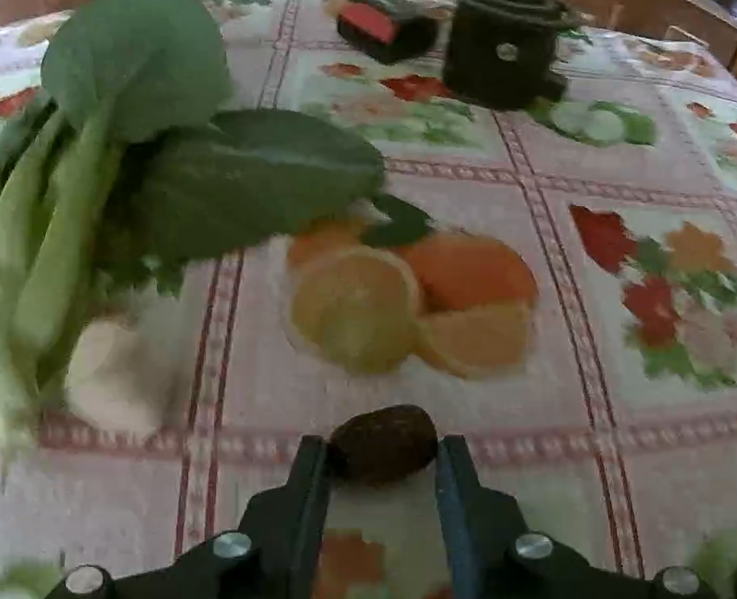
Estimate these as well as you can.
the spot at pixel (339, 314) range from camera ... 15.7 cm.
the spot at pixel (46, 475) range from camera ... 11.3 cm.
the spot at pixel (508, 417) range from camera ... 14.1 cm.
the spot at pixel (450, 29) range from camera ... 23.6 cm.
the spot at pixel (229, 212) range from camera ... 17.1 cm.
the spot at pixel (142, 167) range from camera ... 17.4 cm.
